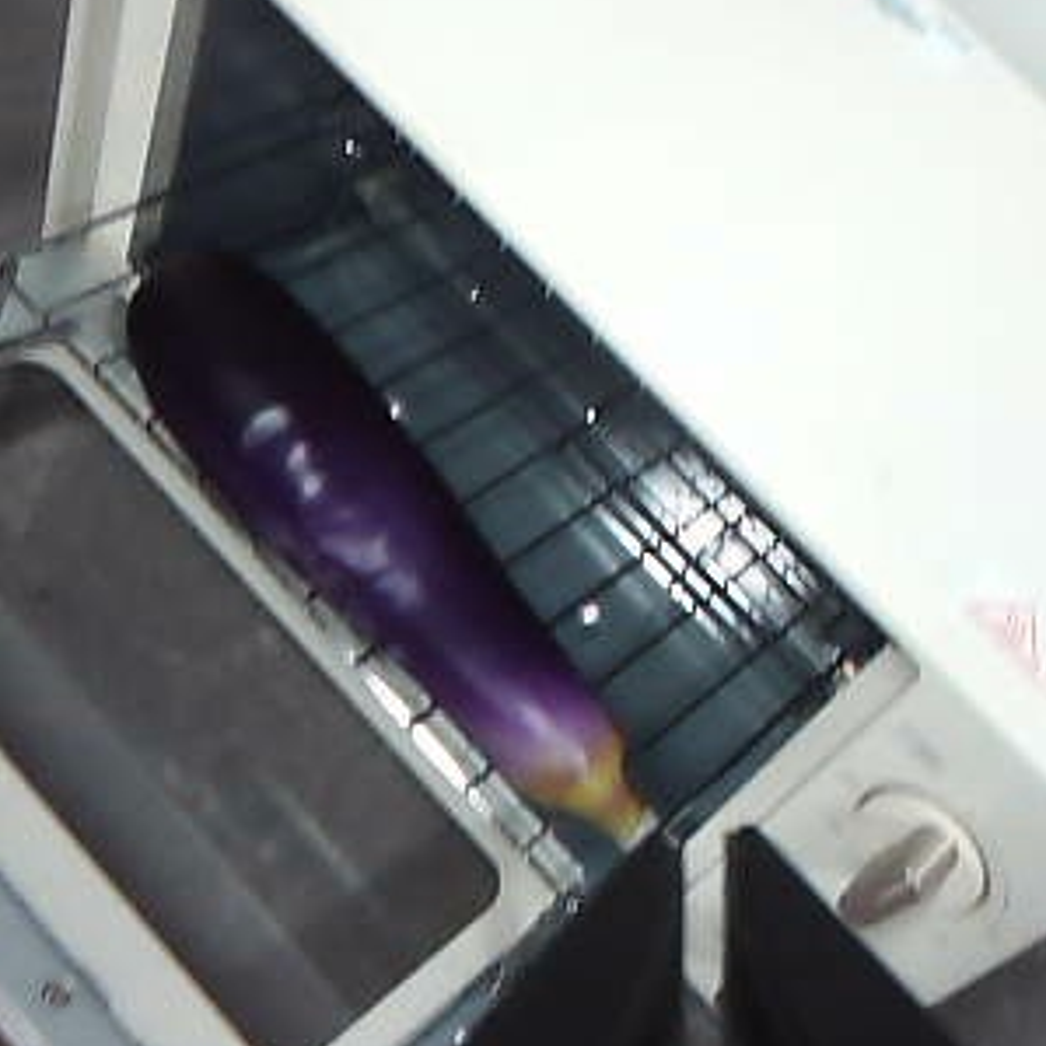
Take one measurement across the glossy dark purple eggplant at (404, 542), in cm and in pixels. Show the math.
Physical span ≈ 4.6 cm
Edges: (332, 605), (454, 500)
Span in the image = √((454 - 332)² + (605 - 500)²) = 161 px
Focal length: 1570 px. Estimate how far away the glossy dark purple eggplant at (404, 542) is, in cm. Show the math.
Distance from the camera = focal length × physical span / span in the image = 1570 × 4.6 / 161 = 44.9 cm
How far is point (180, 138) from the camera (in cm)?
46.8
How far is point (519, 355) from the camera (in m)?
0.599
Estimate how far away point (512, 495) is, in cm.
56.8
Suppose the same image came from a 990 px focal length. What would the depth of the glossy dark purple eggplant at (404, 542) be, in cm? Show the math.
Distance from the camera = focal length × physical span / span in the image = 990 × 4.6 / 161 = 28.3 cm
